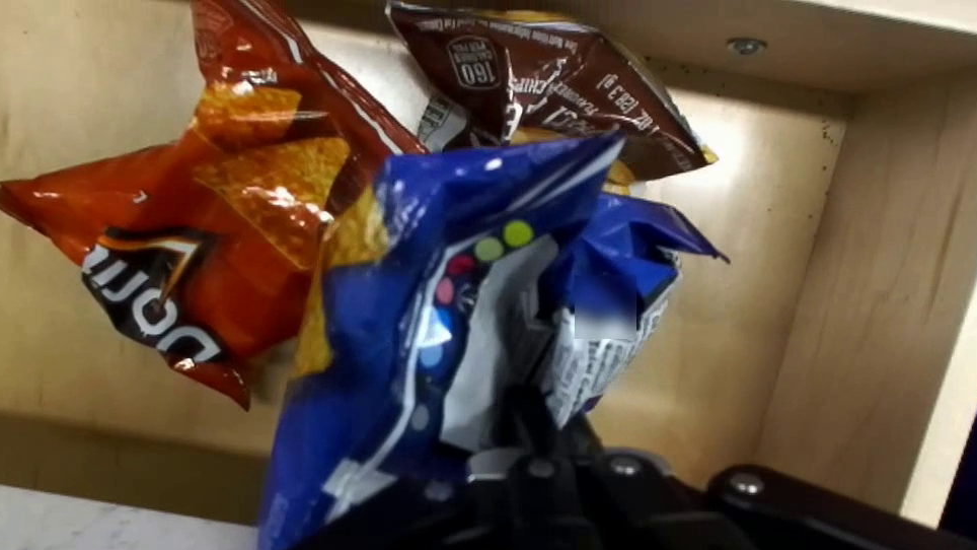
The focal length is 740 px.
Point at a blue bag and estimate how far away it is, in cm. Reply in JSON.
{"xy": [360, 364], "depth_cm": 15.3}
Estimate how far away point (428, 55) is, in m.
0.249
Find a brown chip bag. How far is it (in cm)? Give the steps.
Pixel: (541, 86)
Endpoints: (406, 45), (693, 131)
Size in pixels = sqrt((693 - 406)**2 + (131 - 45)**2) = 300 px
True size ~ 9.8 cm
Distance from the camera = focal length * true size / size in pixels = 740 * 9.8 / 300 = 24.2 cm
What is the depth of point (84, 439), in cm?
32.0
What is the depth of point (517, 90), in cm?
24.0
